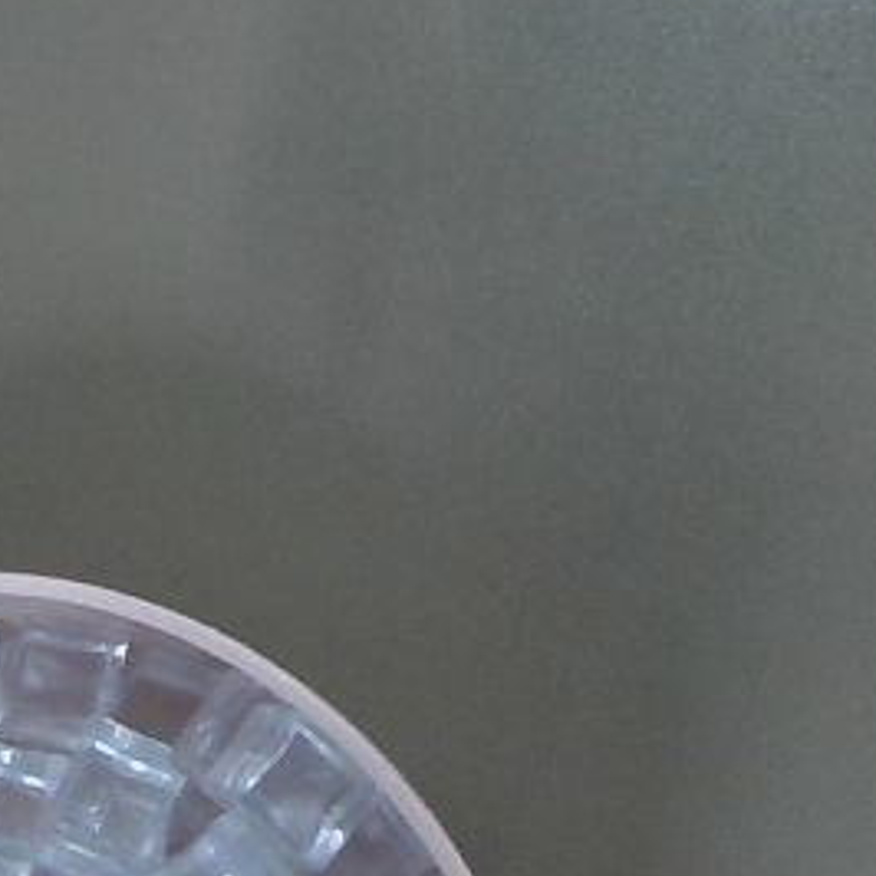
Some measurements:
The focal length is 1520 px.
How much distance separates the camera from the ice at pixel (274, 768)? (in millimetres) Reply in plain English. The z-distance from the camera to the ice at pixel (274, 768) is 265 millimetres.
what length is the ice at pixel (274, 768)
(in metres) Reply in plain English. Judging from the image, the ice at pixel (274, 768) is about 0.027 metres long.
